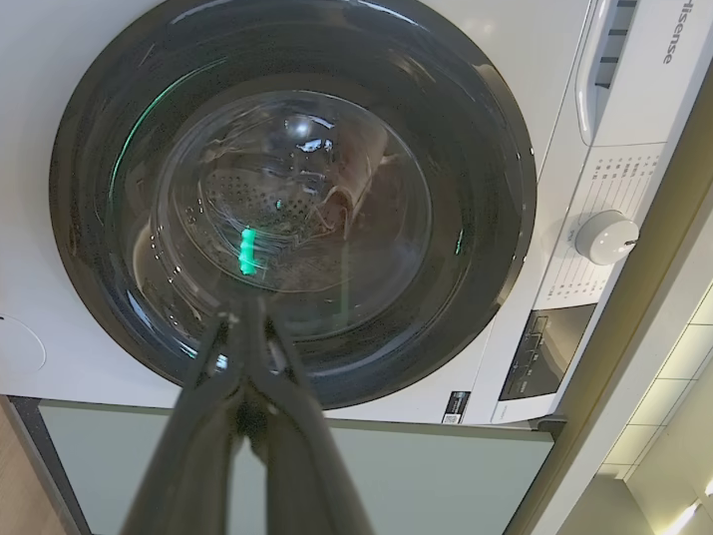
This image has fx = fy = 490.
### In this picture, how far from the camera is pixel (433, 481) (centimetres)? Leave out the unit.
80

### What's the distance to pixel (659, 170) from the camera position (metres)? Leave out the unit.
0.49

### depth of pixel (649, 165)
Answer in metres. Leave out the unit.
0.49

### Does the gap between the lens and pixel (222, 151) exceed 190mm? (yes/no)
yes

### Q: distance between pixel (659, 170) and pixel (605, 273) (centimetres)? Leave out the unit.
12

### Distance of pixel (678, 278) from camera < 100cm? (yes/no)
yes

